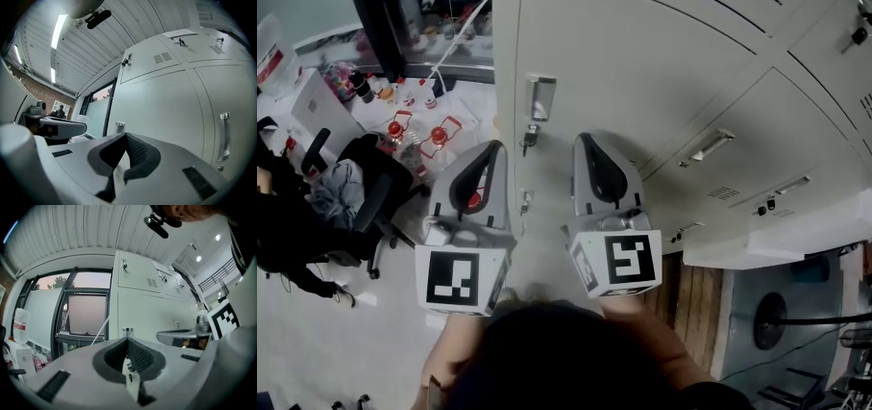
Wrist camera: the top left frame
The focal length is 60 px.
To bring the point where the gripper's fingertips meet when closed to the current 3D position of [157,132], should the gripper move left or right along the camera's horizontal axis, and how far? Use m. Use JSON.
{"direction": "right", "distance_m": 0.076}

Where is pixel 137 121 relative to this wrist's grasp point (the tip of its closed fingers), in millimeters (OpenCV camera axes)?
(36, -1, 58)

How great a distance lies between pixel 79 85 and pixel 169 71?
3.62 metres

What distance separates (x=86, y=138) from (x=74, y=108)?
3176mm

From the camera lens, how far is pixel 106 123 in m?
1.22

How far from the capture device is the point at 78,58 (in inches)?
52.28

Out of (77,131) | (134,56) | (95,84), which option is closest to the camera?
(77,131)

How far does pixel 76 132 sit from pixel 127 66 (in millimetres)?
356

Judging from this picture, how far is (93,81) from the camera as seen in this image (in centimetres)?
202.3

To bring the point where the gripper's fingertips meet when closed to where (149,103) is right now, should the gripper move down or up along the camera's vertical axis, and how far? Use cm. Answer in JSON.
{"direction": "up", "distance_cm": 5.1}

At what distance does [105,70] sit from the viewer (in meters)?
1.67

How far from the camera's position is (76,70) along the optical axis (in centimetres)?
172.1

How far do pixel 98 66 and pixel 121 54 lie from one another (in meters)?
0.87

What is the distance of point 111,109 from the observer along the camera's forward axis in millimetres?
247

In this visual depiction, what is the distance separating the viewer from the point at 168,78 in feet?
0.51

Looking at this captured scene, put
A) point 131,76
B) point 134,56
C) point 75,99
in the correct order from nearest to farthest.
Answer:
point 131,76 < point 134,56 < point 75,99

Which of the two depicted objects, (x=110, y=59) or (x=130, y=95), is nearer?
(x=130, y=95)

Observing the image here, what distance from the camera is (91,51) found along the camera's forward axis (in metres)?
1.20

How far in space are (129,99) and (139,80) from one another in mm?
82

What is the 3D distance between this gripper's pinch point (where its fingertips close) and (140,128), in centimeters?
6.4

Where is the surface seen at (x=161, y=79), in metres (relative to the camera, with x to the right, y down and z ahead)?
(0.104, -0.072, 0.167)

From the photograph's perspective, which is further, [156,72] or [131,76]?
[131,76]

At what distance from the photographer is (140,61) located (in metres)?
0.26

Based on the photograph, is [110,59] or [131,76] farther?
[110,59]

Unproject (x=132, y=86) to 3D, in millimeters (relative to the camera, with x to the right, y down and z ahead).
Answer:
(20, -61, 226)

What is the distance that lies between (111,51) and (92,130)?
90.39 inches

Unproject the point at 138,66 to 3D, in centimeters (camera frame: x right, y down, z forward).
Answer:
(5.2, -16.9, 25.3)
